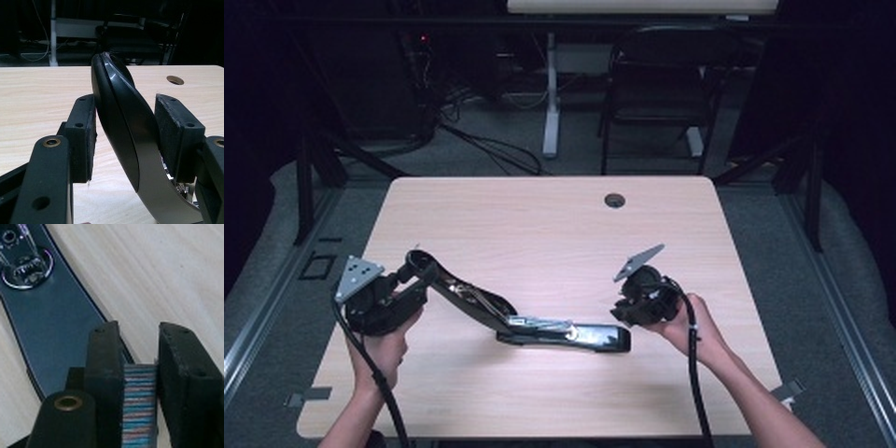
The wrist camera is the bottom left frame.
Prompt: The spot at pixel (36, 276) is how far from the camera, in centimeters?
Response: Approx. 17.7 cm.

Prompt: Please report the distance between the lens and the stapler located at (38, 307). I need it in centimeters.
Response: Approx. 17.4 cm.

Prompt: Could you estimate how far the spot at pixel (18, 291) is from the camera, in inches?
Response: Approx. 6.9 in.

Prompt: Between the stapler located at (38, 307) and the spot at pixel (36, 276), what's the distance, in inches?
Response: Approx. 0.7 in.

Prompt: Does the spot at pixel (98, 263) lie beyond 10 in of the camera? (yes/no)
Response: No.

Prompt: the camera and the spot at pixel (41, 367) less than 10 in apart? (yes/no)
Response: Yes.

